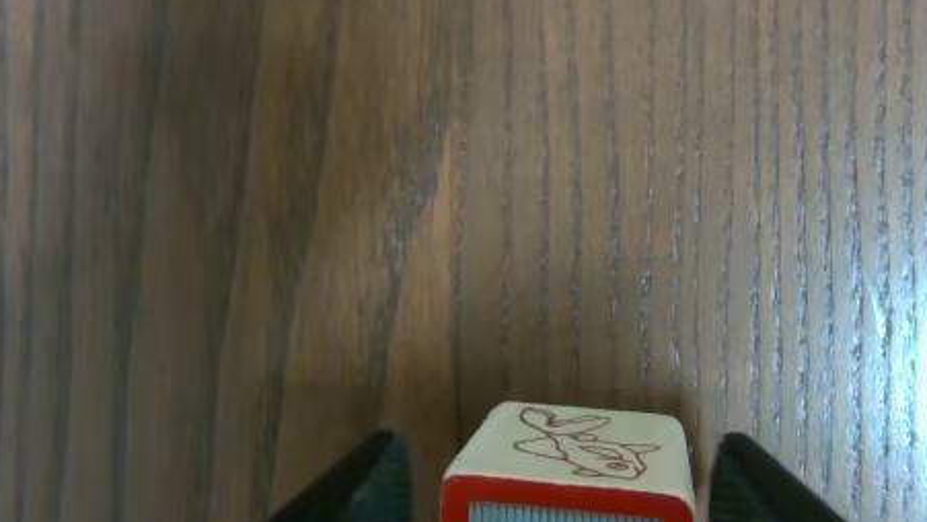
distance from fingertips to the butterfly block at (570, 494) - 2.1 centimetres
